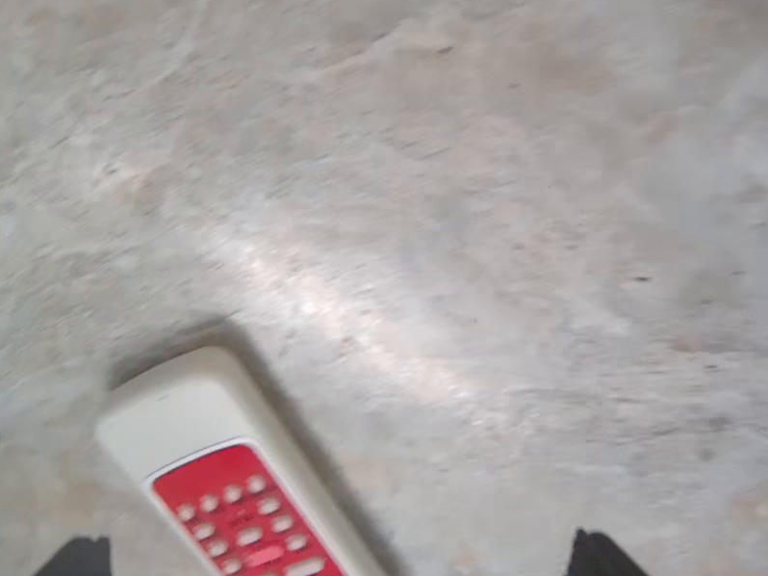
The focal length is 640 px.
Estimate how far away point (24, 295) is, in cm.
21.2
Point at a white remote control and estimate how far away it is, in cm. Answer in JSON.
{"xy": [188, 430], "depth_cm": 21.2}
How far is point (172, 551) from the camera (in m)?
0.260
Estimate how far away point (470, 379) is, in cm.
21.6
